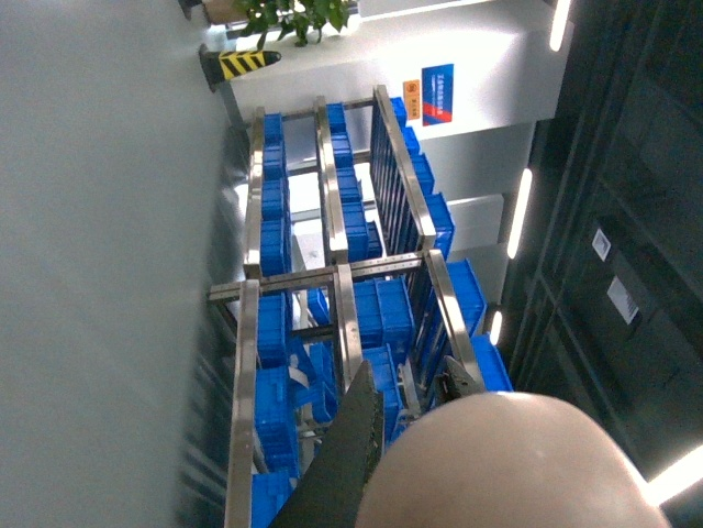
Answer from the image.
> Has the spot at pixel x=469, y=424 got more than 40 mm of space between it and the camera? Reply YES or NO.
YES.
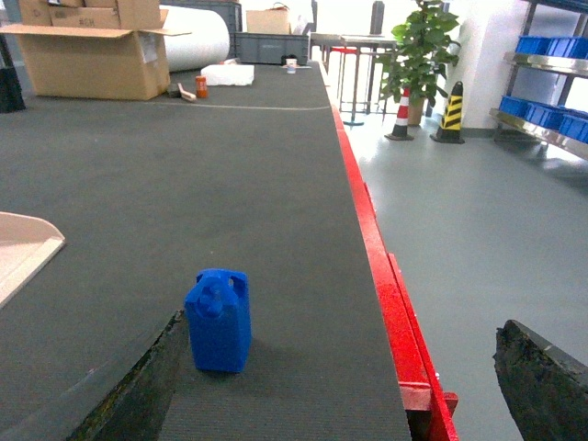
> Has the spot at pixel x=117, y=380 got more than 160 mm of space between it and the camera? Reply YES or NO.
NO.
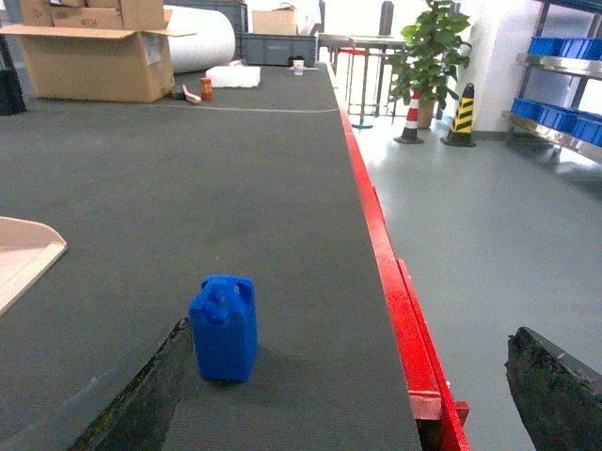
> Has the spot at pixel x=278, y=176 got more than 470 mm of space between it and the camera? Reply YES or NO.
YES.
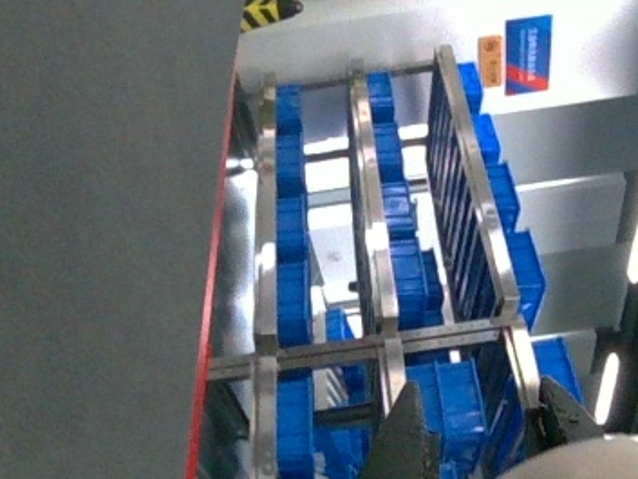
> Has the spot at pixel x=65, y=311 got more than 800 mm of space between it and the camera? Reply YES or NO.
NO.
